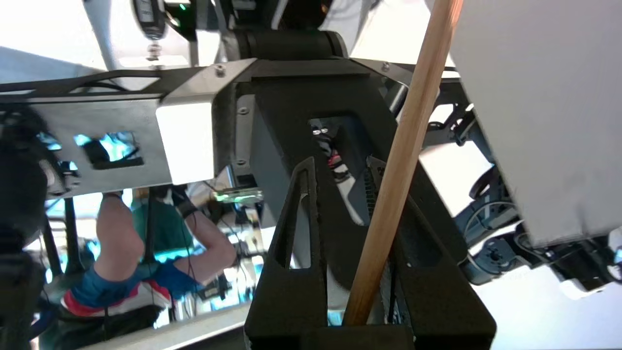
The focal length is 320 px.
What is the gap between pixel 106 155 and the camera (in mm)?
345

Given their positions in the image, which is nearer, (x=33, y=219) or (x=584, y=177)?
(x=584, y=177)

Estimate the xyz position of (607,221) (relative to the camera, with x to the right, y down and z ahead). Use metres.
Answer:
(0.124, 0.017, 0.127)

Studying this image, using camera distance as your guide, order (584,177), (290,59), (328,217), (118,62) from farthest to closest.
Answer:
(118,62), (290,59), (328,217), (584,177)

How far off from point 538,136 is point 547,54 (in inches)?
1.54

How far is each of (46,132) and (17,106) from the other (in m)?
0.03

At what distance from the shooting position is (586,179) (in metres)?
0.13

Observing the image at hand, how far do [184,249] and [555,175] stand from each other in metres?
1.57

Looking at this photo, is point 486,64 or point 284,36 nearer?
point 486,64

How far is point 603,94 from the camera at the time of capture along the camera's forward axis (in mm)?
129

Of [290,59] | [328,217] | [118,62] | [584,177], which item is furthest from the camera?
[118,62]

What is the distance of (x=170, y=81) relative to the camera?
1.047 feet

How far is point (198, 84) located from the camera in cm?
32.4

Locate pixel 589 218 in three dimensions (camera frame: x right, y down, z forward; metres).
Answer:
(0.121, 0.017, 0.133)

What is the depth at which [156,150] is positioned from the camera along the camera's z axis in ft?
1.16

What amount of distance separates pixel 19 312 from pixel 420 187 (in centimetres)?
35.8

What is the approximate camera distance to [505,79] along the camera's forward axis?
160 millimetres

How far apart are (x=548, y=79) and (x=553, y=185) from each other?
5.0 centimetres

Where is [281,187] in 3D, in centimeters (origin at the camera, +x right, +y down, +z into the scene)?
(-2.8, 0.8, 31.5)

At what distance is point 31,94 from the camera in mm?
274

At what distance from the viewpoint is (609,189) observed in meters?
0.13

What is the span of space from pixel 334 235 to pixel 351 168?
196 millimetres
